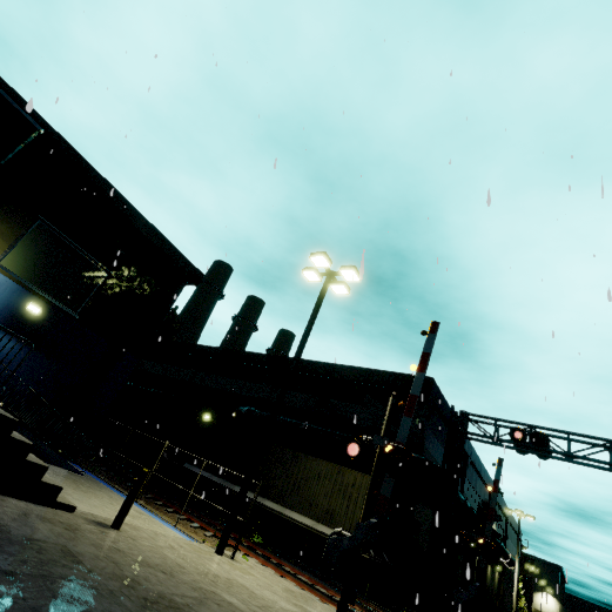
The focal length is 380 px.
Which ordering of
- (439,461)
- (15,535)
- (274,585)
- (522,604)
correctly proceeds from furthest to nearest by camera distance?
(522,604)
(439,461)
(274,585)
(15,535)

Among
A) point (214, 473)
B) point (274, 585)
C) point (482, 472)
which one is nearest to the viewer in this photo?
point (274, 585)

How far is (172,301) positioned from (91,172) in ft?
24.5

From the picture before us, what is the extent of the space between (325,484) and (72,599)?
1435cm

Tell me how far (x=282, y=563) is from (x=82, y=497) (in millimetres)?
7650

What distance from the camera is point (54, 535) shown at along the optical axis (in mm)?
6004

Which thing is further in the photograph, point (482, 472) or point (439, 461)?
point (482, 472)

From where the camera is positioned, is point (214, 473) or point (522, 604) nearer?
point (214, 473)

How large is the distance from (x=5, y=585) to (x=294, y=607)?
6820 millimetres

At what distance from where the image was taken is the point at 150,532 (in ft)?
30.9

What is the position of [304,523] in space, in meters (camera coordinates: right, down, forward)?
(-0.09, 9.12, 16.66)

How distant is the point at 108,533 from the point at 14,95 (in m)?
15.7

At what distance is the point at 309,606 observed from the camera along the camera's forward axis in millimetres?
9673

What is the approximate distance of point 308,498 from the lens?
1740 cm

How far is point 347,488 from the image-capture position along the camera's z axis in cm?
1685

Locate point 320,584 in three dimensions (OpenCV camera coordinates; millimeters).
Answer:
(437, 9225, 13304)

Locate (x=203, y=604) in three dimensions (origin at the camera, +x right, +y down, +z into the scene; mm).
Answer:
(-1614, 4637, 6178)

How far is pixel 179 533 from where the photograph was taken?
11.7m

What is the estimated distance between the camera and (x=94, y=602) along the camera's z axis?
14.6 ft

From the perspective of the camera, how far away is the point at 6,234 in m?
14.4

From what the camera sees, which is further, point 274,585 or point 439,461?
point 439,461

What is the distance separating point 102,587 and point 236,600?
10.4 ft

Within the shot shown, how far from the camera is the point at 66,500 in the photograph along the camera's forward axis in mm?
7806
